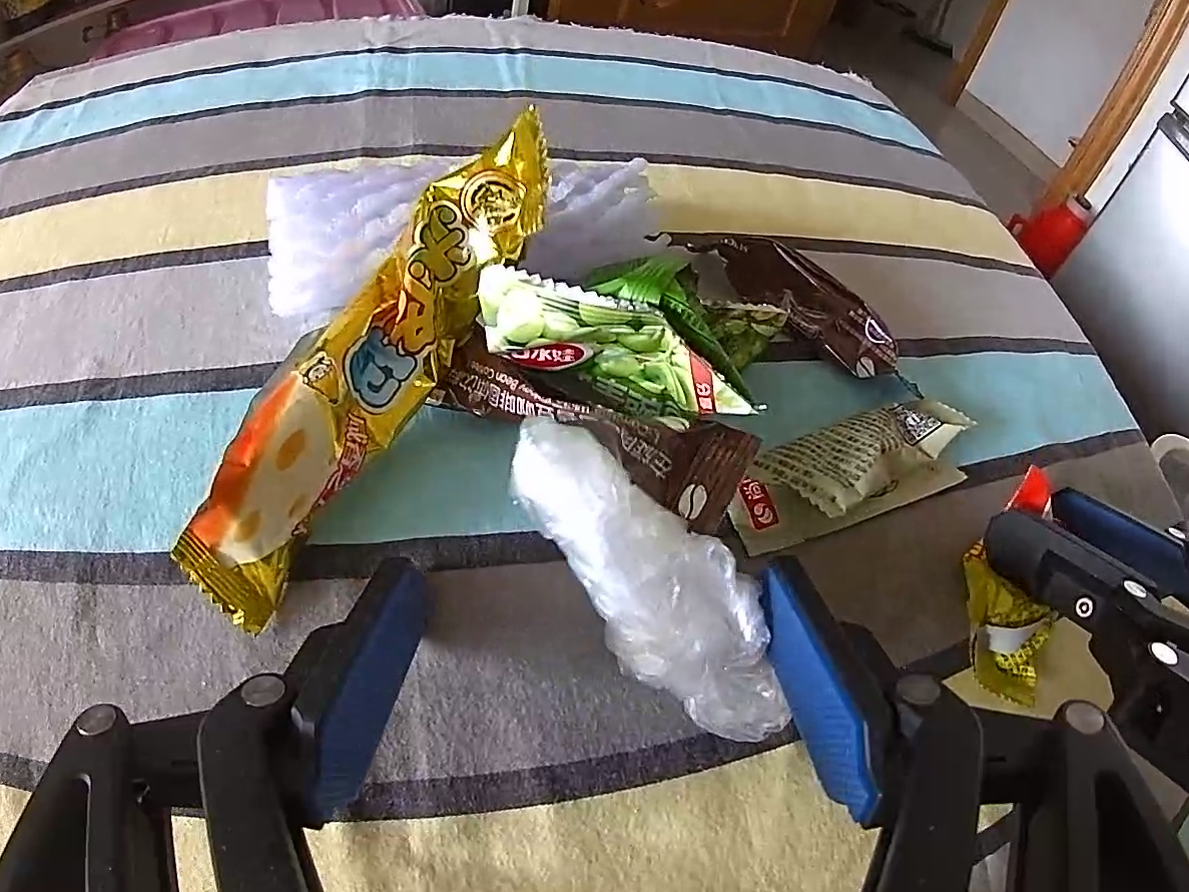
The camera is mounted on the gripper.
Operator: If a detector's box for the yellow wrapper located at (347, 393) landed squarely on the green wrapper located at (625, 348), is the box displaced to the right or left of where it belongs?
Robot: Right
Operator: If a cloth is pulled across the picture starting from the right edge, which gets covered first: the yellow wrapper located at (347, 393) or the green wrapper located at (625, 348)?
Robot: The green wrapper
